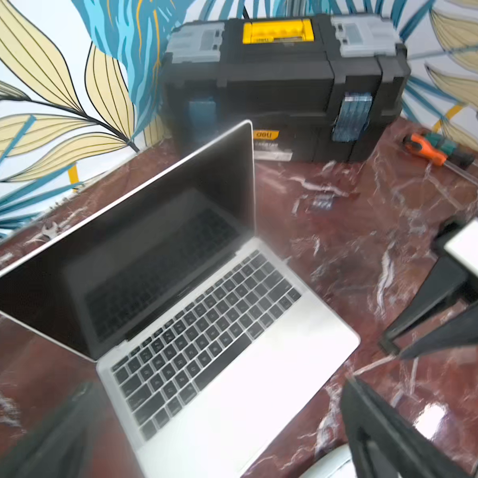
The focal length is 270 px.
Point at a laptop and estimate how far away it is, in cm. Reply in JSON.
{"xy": [161, 289], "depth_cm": 37.8}
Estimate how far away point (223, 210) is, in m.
0.361
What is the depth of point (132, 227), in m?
0.274
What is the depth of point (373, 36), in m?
0.435
